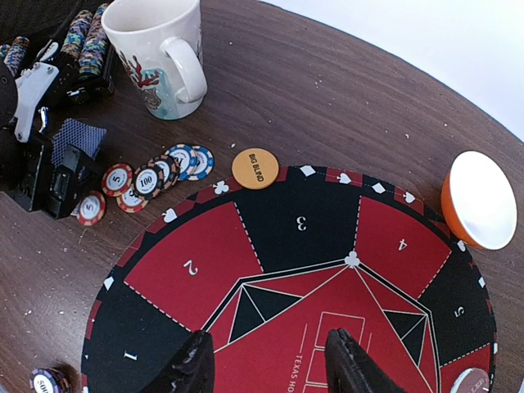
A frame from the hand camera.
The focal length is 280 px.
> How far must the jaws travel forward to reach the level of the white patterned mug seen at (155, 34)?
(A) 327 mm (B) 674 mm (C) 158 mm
C
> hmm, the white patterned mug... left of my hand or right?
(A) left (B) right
A
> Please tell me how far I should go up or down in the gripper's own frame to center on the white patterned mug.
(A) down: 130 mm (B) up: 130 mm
B
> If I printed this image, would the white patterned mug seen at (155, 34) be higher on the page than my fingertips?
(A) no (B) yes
B
